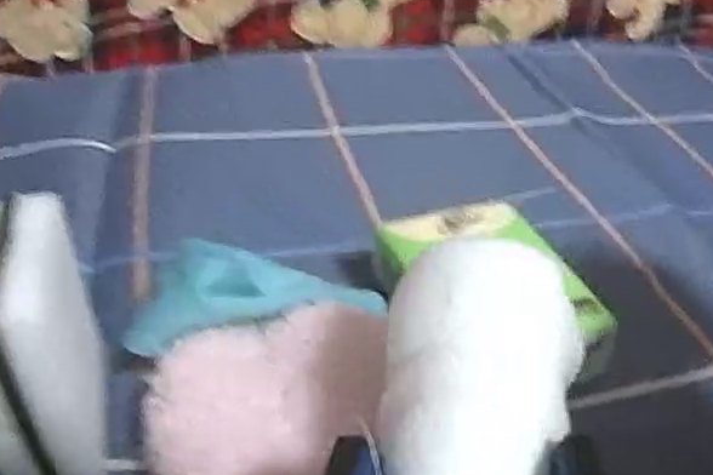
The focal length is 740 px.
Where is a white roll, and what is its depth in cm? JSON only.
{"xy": [488, 348], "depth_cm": 12.9}
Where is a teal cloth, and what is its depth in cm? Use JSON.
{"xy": [212, 287], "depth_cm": 18.2}
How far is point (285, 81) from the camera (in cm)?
37.8
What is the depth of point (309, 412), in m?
0.163
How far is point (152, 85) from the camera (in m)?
0.359
